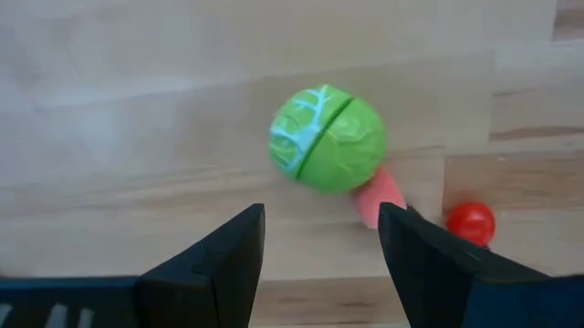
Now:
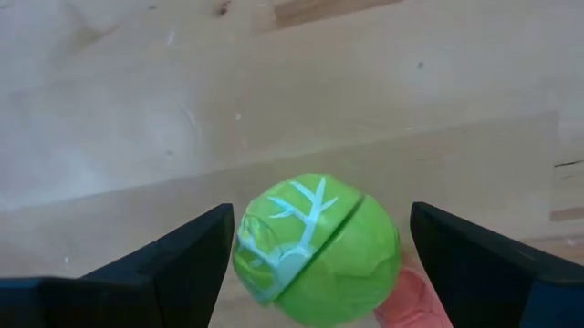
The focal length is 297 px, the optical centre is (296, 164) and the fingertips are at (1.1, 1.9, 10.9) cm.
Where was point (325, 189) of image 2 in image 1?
[326, 90]
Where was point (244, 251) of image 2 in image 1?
[276, 138]
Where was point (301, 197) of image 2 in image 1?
[311, 95]
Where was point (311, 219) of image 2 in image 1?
[318, 107]
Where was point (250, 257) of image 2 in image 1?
[280, 141]
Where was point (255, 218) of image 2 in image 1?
[282, 115]
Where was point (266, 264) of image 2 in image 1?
[291, 141]
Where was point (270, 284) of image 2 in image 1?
[295, 155]
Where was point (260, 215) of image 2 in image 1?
[286, 112]
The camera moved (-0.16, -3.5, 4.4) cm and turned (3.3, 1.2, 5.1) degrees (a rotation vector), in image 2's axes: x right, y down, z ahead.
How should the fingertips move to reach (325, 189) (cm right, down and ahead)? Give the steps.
In image 1: (326, 90)
Lens distortion: small
Corrected for the turn = (326, 90) rotated by (-3.3, -1.2, -5.1) degrees = (314, 106)
Shift in y = 106 − 189 = -83 px
Pixels from centre = 106 − 164 = -58 px
Depth = (focal length × move down − pixels from centre × move ahead) ÷ shift = (297 × (-3.5) − (-58) × 4.4) ÷ (-83) = (-1039.5 − (-255.2)) ÷ (-83) = -784.3 ÷ (-83) = 9.4 cm
Right of the camera = (x − centre x) × depth ÷ focal length = (325 − 296) × 9.4 ÷ 297 = 0.9 cm
Down from the camera = (y − centre y) × depth ÷ focal length = (189 − 164) × 9.4 ÷ 297 = 0.8 cm
Offset = (right, down, depth) − fingertips = (0.9, 0.8, 9.4) − (1.1, 1.9, 10.9) = (-0.2, -1.1, -1.5) cm
Between the fingers? maybe
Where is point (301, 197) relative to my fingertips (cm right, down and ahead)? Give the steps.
In image 1: (311, 95)
Lens distortion: small
Corrected for the turn = (311, 95) rotated by (-3.3, -1.2, -5.1) degrees = (299, 112)
Shift in y = 112 − 197 = -85 px
Pixels from centre = 112 − 164 = -52 px
Depth = (focal length × move down − pixels from centre × move ahead) ÷ shift = (297 × (-3.5) − (-52) × 4.4) ÷ (-85) = (-1039.5 − (-228.8)) ÷ (-85) = -810.7 ÷ (-85) = 9.5 cm
Right of the camera = (x − centre x) × depth ÷ focal length = (301 − 296) × 9.5 ÷ 297 = 0.2 cm
Down from the camera = (y − centre y) × depth ÷ focal length = (197 − 164) × 9.5 ÷ 297 = 1.1 cm
Offset = (right, down, depth) − fingertips = (0.2, 1.1, 9.5) − (1.1, 1.9, 10.9) = (-0.9, -0.8, -1.4) cm
Between the fingers? maybe
